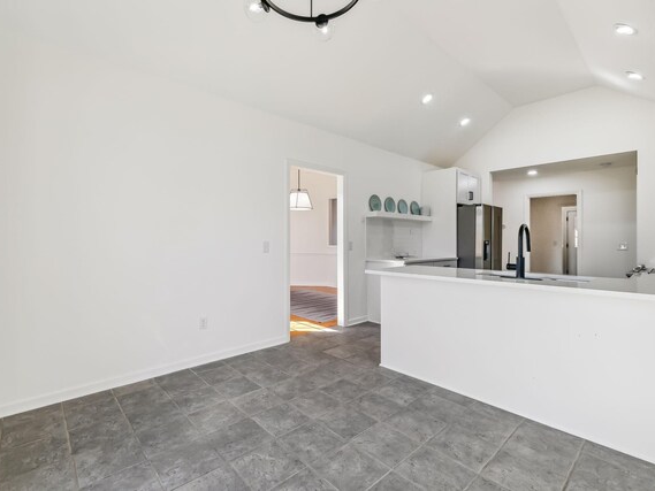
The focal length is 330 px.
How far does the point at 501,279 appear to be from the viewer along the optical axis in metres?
2.43

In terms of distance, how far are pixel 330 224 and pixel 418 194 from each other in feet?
9.08

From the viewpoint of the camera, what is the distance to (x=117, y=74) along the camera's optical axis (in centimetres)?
266

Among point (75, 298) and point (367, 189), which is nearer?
point (75, 298)

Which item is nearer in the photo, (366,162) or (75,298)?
(75,298)

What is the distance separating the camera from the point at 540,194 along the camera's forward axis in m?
6.61

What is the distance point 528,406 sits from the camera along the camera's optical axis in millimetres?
2257

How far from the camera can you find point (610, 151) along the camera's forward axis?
4.64 metres

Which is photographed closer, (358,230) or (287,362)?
(287,362)

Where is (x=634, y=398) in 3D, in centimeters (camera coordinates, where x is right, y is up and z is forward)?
(170, -85, 189)

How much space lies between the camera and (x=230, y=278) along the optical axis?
335 centimetres

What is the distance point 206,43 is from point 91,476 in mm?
3054

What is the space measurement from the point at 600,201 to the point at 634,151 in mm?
1679

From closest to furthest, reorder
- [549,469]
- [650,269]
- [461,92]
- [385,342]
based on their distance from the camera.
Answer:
[549,469] < [385,342] < [650,269] < [461,92]

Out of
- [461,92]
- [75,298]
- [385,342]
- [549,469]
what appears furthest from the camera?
[461,92]

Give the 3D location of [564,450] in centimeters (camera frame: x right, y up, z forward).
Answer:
(132, -114, 189)

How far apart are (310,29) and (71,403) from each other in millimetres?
3516

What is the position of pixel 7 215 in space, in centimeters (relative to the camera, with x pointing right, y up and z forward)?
(-220, 20, 219)

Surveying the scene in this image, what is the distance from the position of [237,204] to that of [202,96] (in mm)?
1077

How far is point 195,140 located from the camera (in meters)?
3.09

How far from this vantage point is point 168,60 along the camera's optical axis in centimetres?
275

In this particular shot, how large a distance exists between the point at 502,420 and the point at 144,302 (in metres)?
2.86

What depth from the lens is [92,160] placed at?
253cm
